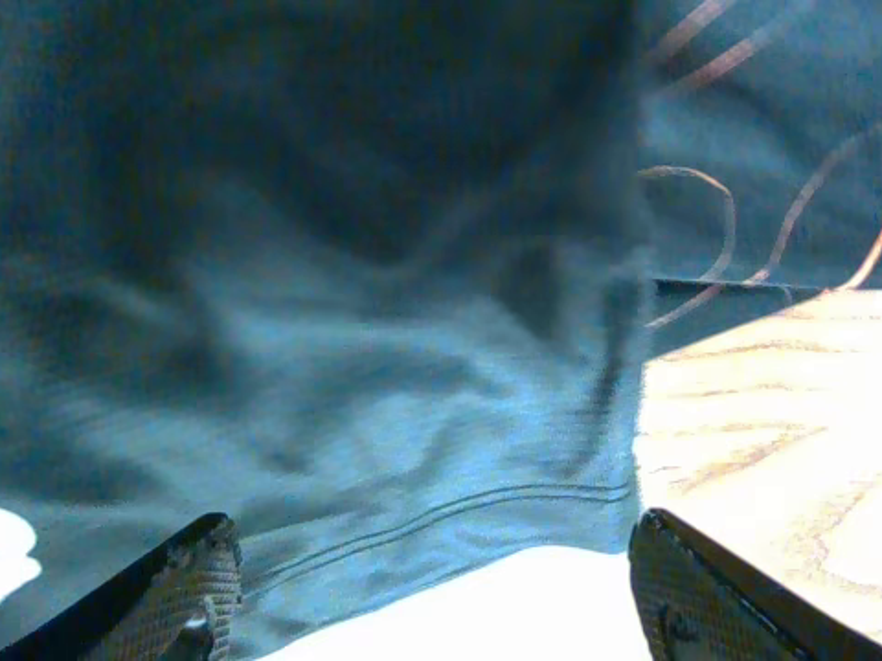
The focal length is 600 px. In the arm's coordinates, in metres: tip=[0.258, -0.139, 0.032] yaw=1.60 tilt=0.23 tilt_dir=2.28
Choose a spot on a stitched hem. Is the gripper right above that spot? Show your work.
Stitched hem: pixel (451, 513)
Where the gripper would land: (398, 422)
Offset right in the picture: about 0.012 m
Offset up in the picture: about -0.024 m
Picture right, in the arm's axes = (cos(yaw), sin(yaw)) = (cos(1.60), sin(1.60)) = (-0.029, 1.000)
Picture up, in the arm's axes = (-sin(yaw), cos(yaw)) = (-1.000, -0.029)
Move = offset right * picture right + offset up * picture up = 0.012 * (-0.029, 1.000) + (-0.024) * (-1.000, -0.029) = (0.024, 0.013) m
Goal = tip + move = (0.258, -0.139) + (0.024, 0.013) = (0.282, -0.126) m
Distance to move = sqrt(0.024^2 + 0.013^2) = 0.027 m
Lined up (within 0.02 m)? 0.027 >= 0.02, so no
